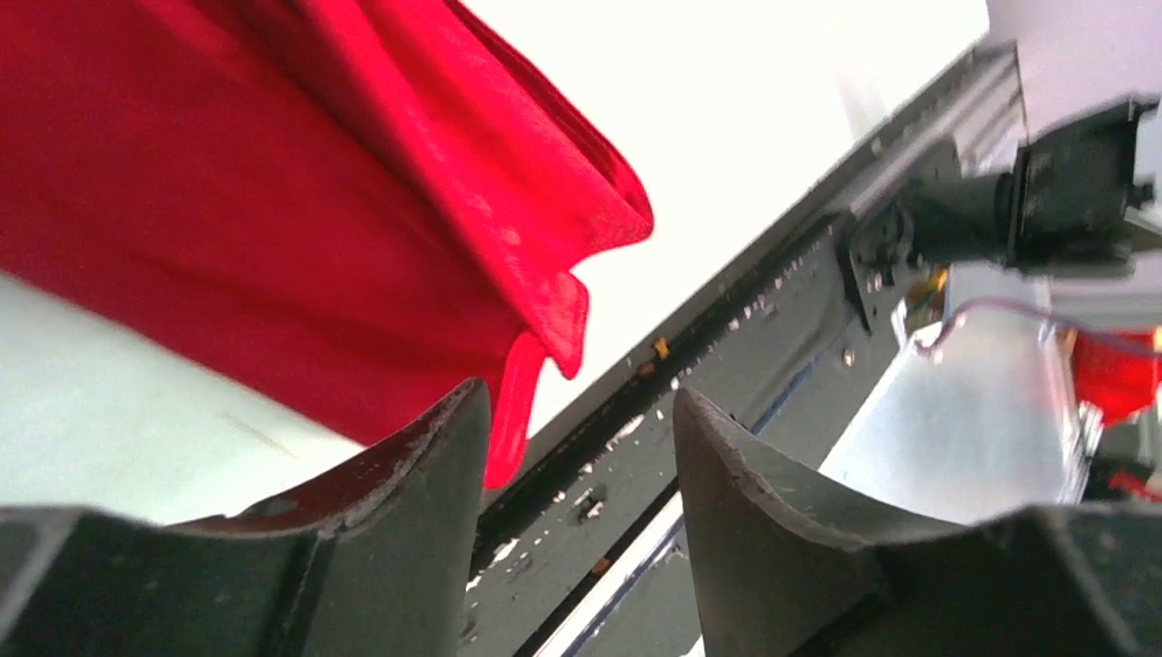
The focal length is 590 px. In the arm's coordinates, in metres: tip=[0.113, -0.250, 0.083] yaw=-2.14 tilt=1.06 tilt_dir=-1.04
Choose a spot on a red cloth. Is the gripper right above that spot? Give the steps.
Red cloth: pixel (313, 188)
Where the gripper would land: (441, 382)
Offset right in the image ≈ -0.047 m
Offset up in the image ≈ 0.062 m
Image right, in the arm's axes = (cos(yaw), sin(yaw)) = (cos(-2.14), sin(-2.14)) = (-0.539, -0.842)
Image up, in the arm's axes = (-sin(yaw), cos(yaw)) = (0.842, -0.539)
Move = offset right × image right + offset up × image up = -0.047 × (-0.539, -0.842) + 0.062 × (0.842, -0.539) = (0.078, 0.006) m
New position = tip + move = (0.113, -0.250) + (0.078, 0.006) = (0.191, -0.244) m
Distance to move = √(0.078² + 0.006²) = 0.078 m
Lined up (within 0.02 m)? 0.078 ≥ 0.02, so no
